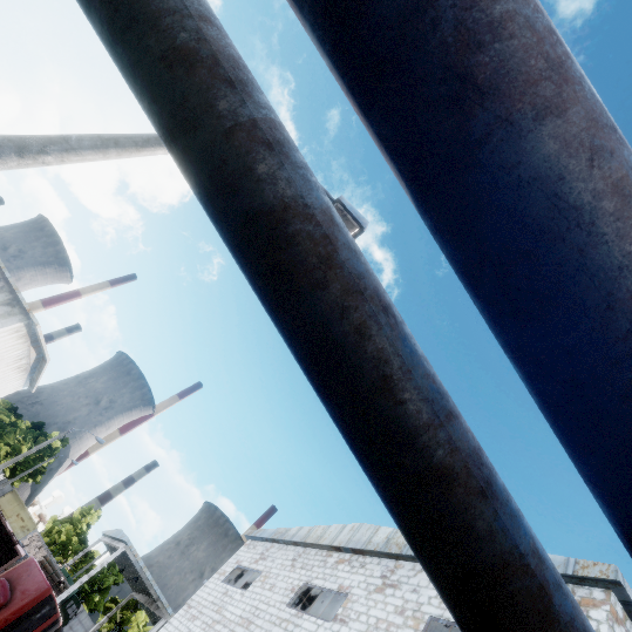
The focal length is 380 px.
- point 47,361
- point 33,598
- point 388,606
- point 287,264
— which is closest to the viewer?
point 287,264

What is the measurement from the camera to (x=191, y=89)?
171 cm

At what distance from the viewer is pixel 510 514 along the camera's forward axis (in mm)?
1721

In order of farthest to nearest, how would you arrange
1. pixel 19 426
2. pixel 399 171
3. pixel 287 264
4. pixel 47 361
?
pixel 19 426
pixel 47 361
pixel 287 264
pixel 399 171

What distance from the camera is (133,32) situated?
5.74ft

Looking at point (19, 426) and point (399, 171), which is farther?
point (19, 426)

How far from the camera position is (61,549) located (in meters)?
52.6

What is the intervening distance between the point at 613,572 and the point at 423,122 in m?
11.2

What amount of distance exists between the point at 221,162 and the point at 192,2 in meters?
0.81

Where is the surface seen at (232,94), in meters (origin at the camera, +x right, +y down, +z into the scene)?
(-0.38, -1.02, 1.74)

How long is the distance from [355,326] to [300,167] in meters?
0.81

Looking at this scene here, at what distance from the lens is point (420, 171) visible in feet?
3.65

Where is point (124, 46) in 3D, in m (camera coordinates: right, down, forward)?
(-0.89, -1.26, 1.80)

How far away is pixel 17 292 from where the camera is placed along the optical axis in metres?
22.1

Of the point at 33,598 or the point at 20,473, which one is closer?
the point at 33,598

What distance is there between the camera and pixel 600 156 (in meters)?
0.91

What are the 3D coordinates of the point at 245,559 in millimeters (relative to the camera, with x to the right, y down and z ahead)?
(-3583, 12626, 19697)

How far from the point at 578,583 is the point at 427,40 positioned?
11.7 metres

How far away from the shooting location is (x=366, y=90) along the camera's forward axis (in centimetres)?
114

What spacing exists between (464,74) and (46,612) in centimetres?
2147

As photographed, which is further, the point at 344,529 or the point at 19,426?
the point at 19,426

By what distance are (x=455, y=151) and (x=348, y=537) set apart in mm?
17259

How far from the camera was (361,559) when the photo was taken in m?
14.1
